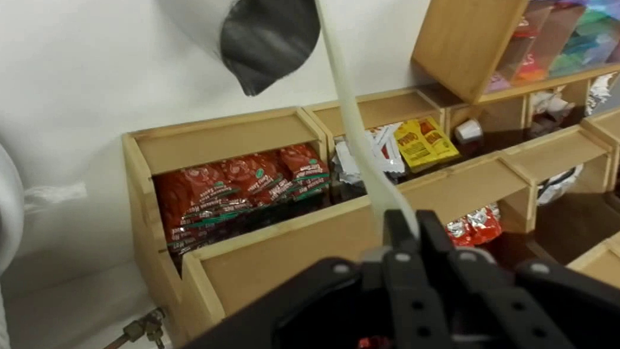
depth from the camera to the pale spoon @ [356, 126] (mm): 187
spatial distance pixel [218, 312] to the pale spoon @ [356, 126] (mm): 138
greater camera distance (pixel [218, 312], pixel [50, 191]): pixel [50, 191]
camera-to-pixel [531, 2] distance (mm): 376
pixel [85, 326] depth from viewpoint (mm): 390
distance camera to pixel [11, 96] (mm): 290
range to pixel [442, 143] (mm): 470
